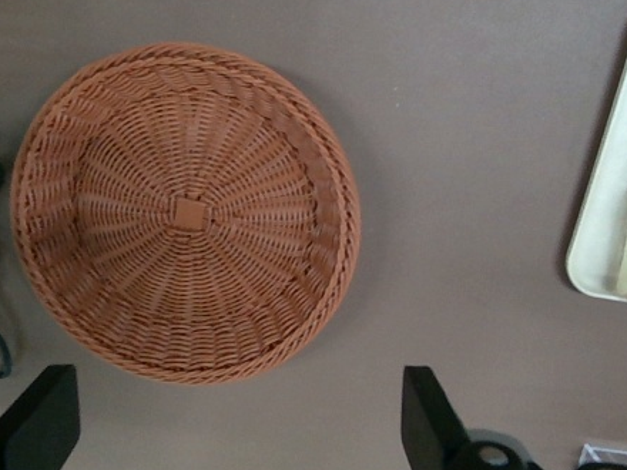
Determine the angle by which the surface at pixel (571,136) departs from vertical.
90°
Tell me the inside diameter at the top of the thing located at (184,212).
27 centimeters
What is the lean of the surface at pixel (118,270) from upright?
87°
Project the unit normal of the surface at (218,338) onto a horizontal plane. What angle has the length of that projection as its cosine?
33°
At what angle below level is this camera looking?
72°
